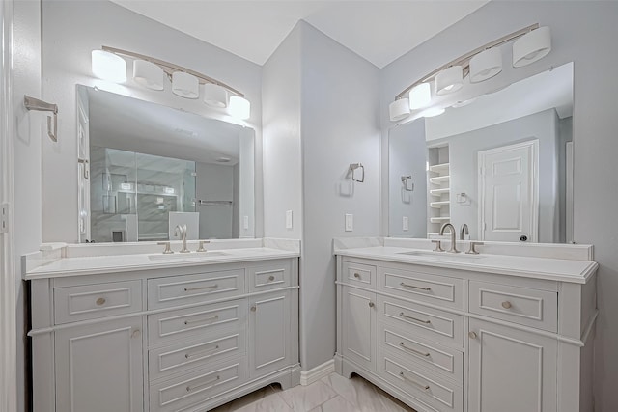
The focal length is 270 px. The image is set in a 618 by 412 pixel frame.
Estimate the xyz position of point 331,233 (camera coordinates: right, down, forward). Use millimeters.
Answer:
(177, 218, 2080)

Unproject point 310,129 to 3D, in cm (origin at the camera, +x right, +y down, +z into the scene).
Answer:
(1, -56, 197)

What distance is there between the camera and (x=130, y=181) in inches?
70.6

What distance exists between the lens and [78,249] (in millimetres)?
1576

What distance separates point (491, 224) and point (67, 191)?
260 cm

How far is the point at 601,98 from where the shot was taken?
134cm

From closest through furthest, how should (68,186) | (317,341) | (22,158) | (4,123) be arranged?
(4,123), (22,158), (68,186), (317,341)

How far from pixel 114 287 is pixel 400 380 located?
1641mm

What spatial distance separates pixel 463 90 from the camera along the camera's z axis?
189 centimetres

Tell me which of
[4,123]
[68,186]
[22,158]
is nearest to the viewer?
[4,123]

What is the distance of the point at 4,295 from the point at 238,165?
5.17 feet

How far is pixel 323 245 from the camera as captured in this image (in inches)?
79.7

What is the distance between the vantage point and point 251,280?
1694 millimetres

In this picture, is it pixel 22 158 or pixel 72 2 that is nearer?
pixel 22 158

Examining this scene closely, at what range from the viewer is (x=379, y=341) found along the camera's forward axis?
172cm

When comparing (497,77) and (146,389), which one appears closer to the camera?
(146,389)

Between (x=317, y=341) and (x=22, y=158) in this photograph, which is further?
(x=317, y=341)

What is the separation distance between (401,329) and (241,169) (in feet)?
5.56

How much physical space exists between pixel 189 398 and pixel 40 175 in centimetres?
144

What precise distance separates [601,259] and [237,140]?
2415 millimetres

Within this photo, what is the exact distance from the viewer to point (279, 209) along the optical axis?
2.15m

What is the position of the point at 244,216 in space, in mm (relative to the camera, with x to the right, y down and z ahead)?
(-544, 90, 2260)

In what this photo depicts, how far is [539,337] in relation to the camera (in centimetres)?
109
